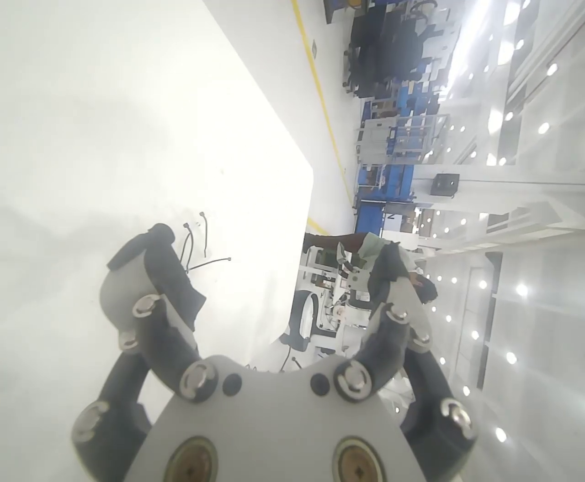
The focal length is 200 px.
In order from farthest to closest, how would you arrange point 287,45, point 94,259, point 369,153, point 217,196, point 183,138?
point 369,153 > point 287,45 > point 217,196 > point 183,138 > point 94,259

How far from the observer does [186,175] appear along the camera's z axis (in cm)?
27.3

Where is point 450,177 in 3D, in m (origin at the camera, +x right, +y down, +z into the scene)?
(3.862, -1.411, 4.652)

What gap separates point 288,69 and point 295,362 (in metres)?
3.726

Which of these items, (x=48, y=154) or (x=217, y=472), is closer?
(x=217, y=472)

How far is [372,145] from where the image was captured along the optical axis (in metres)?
4.988

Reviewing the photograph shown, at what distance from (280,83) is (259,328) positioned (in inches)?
74.62

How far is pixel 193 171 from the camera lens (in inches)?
11.10

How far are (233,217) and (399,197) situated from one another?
19.419 ft

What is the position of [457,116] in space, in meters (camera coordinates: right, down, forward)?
(3.988, -2.788, 4.616)

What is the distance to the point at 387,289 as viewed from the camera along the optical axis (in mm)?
95

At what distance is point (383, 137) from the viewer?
485.1 centimetres

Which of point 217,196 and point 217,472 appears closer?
point 217,472

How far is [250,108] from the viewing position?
1.219 feet

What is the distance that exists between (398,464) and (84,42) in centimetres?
30.8

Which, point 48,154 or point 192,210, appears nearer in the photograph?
point 48,154

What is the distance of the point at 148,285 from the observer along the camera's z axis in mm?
84

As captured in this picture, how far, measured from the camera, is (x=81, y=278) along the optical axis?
0.617 feet

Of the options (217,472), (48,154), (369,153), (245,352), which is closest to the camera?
(217,472)

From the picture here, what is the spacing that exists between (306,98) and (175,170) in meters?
2.414

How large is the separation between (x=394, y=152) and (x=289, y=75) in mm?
4197

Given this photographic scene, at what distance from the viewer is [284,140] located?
505mm

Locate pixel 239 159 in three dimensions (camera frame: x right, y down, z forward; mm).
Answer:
(-76, -143, 366)
